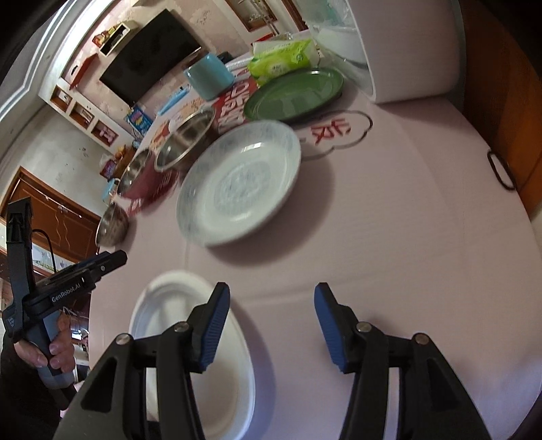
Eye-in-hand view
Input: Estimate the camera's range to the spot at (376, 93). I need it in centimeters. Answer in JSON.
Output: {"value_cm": 18.4}
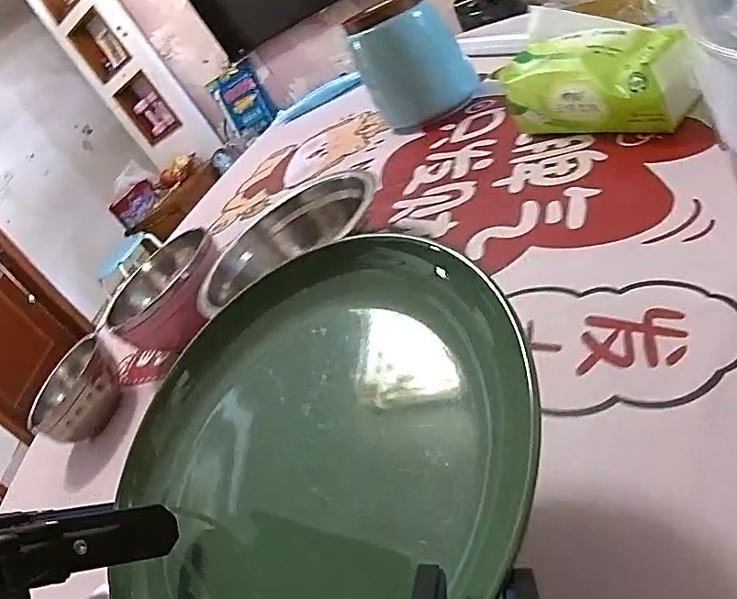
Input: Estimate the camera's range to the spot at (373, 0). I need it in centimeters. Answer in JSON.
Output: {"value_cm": 208.9}
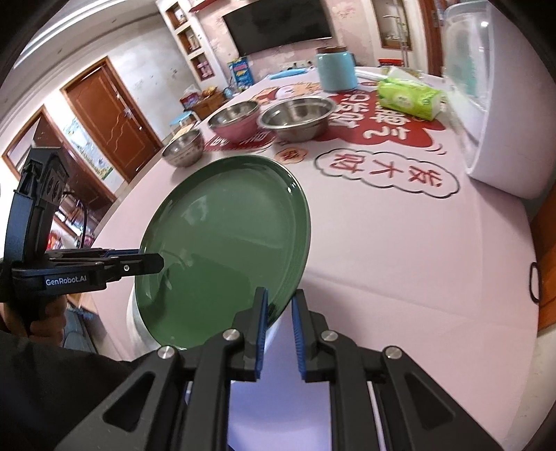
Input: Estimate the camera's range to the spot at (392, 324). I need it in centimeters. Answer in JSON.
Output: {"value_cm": 15.9}
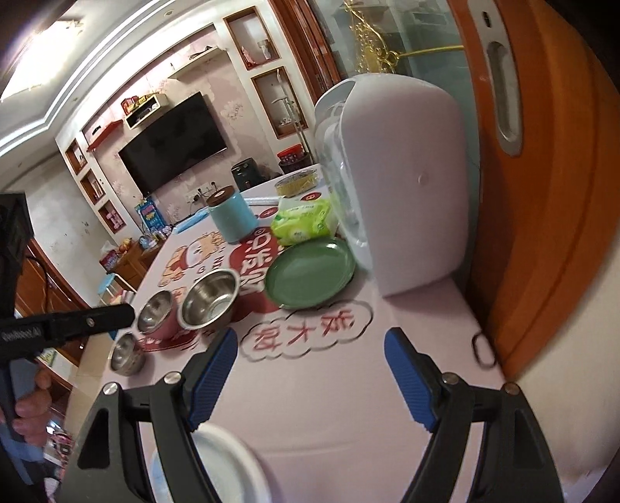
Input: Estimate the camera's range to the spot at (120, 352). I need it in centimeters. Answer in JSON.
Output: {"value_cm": 40.6}
